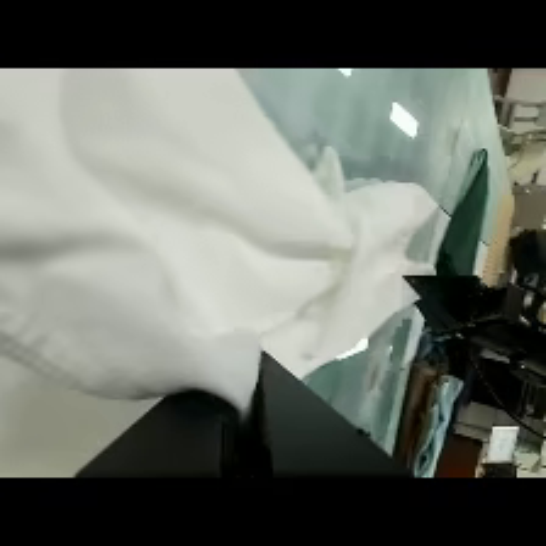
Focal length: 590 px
Distance of pixel x=337, y=103 from camera < 60 centimetres?
Answer:
Yes.
Please report the distance between the lens and pixel x=430, y=145.
Answer:
69.1 centimetres.
I'd like the distance from the camera to pixel x=15, y=405.
Answer:
21.7 centimetres.
need distance pixel x=337, y=103 to pixel x=430, y=145
Answer:
31.5 centimetres.
